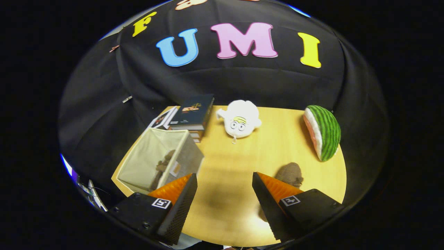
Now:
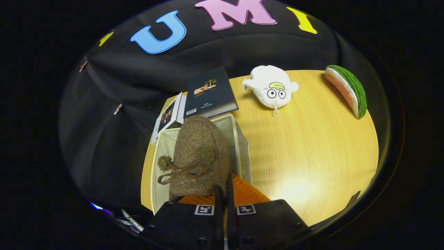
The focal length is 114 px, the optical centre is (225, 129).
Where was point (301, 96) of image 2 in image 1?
[267, 131]
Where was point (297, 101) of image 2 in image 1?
[259, 135]
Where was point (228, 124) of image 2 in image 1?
[183, 137]
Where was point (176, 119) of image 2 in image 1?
[163, 124]
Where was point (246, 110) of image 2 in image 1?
[215, 133]
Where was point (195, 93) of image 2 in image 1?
[183, 110]
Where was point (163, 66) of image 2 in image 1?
[173, 78]
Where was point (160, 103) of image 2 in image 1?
[161, 108]
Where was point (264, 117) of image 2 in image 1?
[225, 142]
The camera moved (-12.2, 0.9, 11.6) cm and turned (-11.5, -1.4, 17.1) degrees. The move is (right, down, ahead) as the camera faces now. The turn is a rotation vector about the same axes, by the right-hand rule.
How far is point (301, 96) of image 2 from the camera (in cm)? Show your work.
In image 1: (267, 131)
Lens distortion: too large to triangulate
Depth by eye ≈ 36.5 cm
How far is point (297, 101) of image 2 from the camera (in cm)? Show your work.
In image 1: (259, 135)
Lens distortion: too large to triangulate
Depth by eye ≈ 36.2 cm
